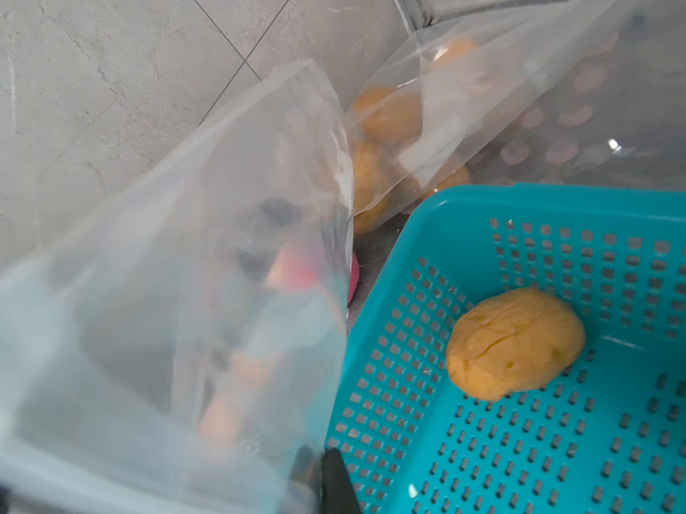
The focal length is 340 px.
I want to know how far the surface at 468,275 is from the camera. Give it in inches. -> Approximately 10.9 in.
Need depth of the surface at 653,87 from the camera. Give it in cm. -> Looks like 31.5 cm.
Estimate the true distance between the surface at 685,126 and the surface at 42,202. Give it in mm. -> Roughly 652 mm in a straight line.
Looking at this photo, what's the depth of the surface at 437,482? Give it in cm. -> Roughly 26.0 cm.
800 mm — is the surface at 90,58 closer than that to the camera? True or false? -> True.
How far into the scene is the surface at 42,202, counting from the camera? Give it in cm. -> Roughly 40.5 cm.
